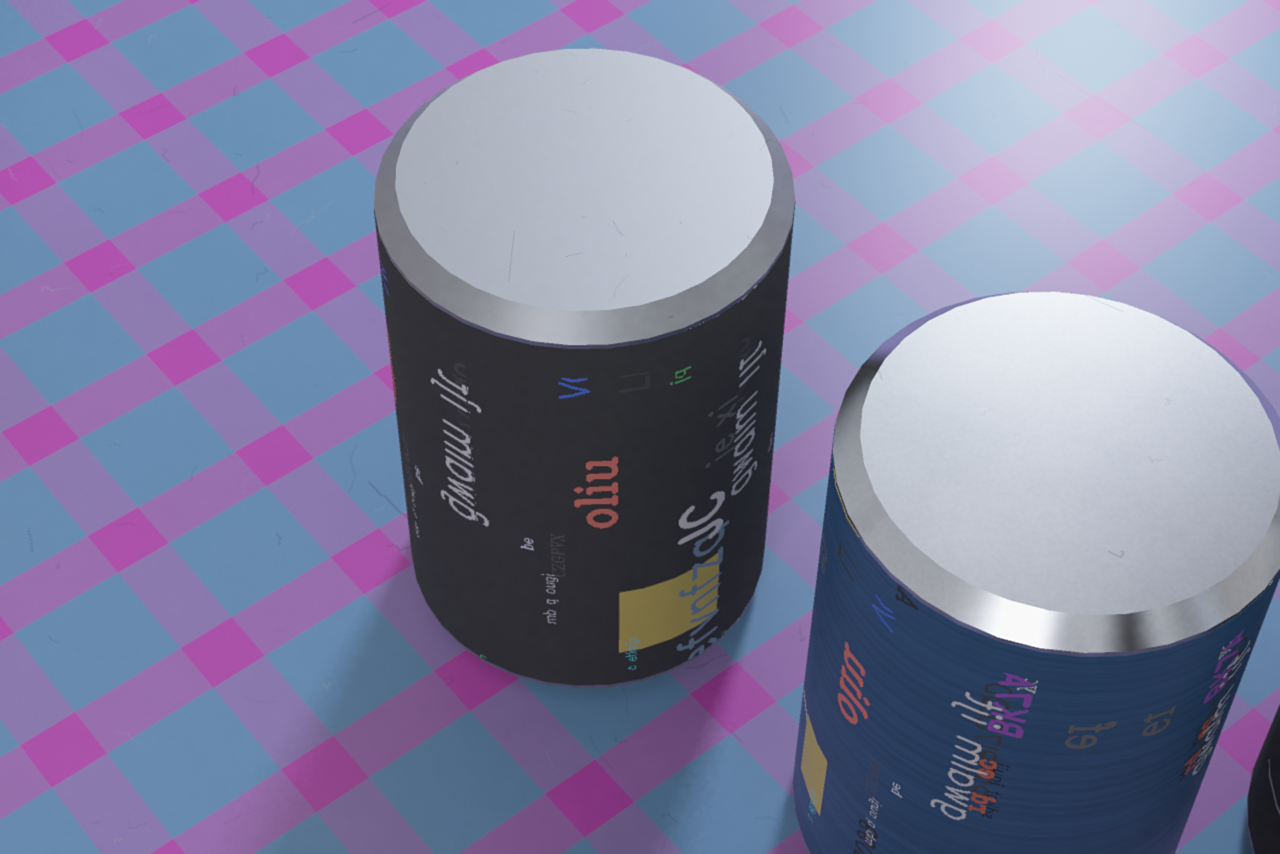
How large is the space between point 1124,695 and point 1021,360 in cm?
5.8

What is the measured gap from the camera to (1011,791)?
369 millimetres

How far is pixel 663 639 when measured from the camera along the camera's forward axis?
44.7 centimetres

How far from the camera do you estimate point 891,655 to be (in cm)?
36.0

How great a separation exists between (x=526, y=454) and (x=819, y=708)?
0.07 metres

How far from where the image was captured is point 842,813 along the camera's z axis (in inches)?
15.94

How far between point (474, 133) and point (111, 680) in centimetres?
14.1

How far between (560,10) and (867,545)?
0.28 meters

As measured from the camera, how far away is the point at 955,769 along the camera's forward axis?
1.211 feet

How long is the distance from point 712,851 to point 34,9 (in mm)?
301

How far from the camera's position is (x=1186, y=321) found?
52.6 cm

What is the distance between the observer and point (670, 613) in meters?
0.44

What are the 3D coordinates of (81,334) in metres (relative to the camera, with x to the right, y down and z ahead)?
(-0.128, -0.021, 0.519)

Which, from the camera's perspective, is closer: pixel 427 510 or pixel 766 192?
pixel 766 192

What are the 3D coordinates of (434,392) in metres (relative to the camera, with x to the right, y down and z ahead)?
(-0.036, -0.006, 0.402)

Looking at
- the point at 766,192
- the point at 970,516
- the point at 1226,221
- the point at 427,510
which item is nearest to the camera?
the point at 970,516

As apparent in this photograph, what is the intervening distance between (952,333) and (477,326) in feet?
0.26

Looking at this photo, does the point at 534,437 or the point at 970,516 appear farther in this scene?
the point at 534,437

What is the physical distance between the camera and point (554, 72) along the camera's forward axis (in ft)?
1.36

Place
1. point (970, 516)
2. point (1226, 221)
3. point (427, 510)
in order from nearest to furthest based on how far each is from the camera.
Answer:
point (970, 516) < point (427, 510) < point (1226, 221)

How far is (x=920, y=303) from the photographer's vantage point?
52.8cm

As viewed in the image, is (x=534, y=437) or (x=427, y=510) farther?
(x=427, y=510)

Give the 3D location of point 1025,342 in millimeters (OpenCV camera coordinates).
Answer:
(63, -14, 372)
